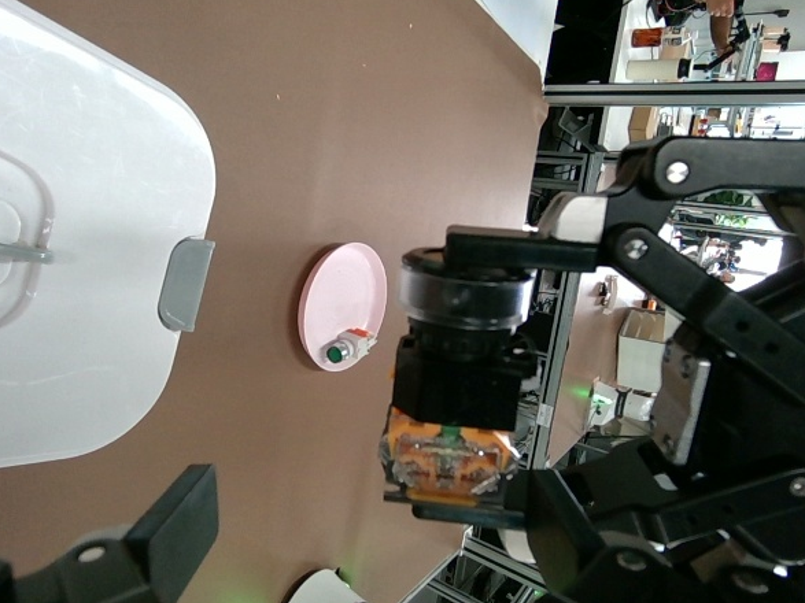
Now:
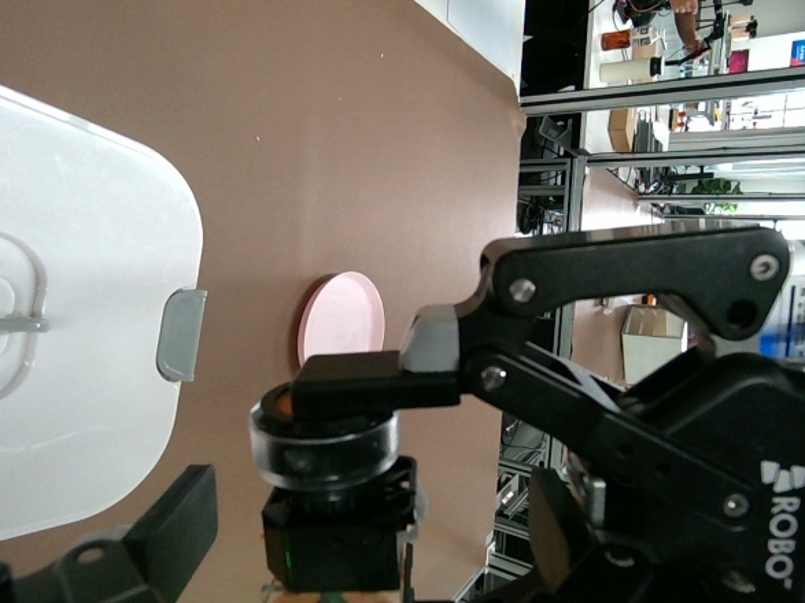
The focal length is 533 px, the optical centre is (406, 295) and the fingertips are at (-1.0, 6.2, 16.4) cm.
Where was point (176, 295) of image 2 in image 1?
[183, 243]
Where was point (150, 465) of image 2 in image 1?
[144, 409]
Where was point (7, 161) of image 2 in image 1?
[24, 83]
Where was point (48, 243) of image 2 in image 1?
[59, 174]
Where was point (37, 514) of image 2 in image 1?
[31, 448]
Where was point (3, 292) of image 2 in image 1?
[10, 219]
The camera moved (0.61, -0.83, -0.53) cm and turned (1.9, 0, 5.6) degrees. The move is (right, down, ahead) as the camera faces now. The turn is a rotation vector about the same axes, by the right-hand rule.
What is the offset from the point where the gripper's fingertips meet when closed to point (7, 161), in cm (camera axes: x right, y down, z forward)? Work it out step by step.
In image 1: (24, 83)
Lens distortion: small
Corrected for the turn = (24, 83) rotated by (-1.9, 0, -5.6) degrees = (11, 141)
Disparity in y = 141 - 161 = -20 px
Pixels from centre = 141 - 295 = -154 px
Depth = (focal length * move down - pixels from centre * move ahead) / disparity = (533 * (-0.83) - (-154) * (-0.53)) / (-20) = (-442.39 - 81.62) / (-20) = -524.01 / (-20) = 26.2 cm
Right of the camera: about -19.8 cm
Down from the camera: about -6.7 cm
Offset = (right, down, depth) - fingertips = (-19.8, -6.7, 26.2) - (-1.0, 6.2, 16.4) = (-18.8, -12.9, 9.8) cm
Would the fingertips close on that exact spot? no
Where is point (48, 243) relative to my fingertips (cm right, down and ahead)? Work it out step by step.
In image 1: (59, 174)
Lens distortion: small
Corrected for the turn = (59, 174) rotated by (-1.9, 0, -5.6) degrees = (52, 227)
Disparity in y = 227 - 243 = -16 px
Pixels from centre = 227 - 295 = -68 px
Depth = (focal length * move down - pixels from centre * move ahead) / disparity = (533 * (-0.83) - (-68) * (-0.53)) / (-16) = (-442.39 - 36.04) / (-16) = -478.43 / (-16) = 29.9 cm
Right of the camera: about -20.3 cm
Down from the camera: about -2.9 cm
Offset = (right, down, depth) - fingertips = (-20.3, -2.9, 29.9) - (-1.0, 6.2, 16.4) = (-19.3, -9.1, 13.5) cm
Would the fingertips close on that exact spot? no
